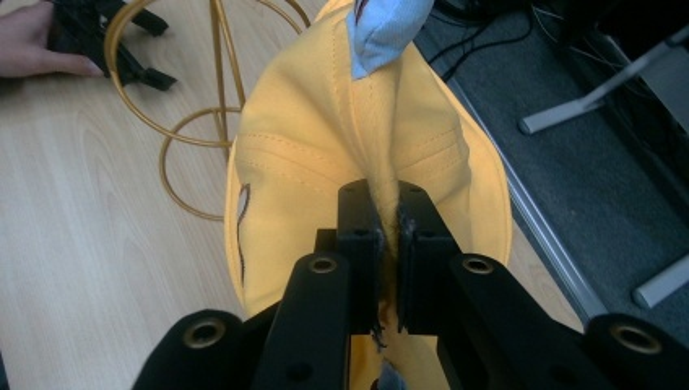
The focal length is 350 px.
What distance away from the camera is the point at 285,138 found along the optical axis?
0.425 feet

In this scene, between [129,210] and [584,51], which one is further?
[584,51]

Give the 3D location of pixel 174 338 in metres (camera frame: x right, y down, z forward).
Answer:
(-0.027, 0.023, 0.056)

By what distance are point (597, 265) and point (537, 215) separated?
28.6 cm

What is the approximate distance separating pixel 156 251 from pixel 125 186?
3.44 inches

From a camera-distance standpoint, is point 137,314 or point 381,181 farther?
point 137,314

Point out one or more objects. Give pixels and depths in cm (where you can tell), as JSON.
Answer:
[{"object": "hat", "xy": [358, 155]}, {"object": "pale blue tag", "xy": [382, 33], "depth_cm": 8.9}]

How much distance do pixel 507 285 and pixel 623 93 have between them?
213.3cm

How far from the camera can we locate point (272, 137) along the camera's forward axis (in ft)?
0.431

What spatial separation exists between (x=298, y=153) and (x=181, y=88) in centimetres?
42.0

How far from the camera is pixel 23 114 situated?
1.352 ft

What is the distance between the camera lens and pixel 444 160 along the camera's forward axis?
136mm

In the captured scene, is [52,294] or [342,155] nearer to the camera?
[342,155]

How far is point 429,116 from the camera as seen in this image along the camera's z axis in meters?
0.130

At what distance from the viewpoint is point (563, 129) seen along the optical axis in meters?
1.497

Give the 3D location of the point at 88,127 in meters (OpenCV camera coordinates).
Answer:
(-0.309, -0.081, 0.424)

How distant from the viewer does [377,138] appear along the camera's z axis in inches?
3.82

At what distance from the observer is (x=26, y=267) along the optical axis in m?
0.359
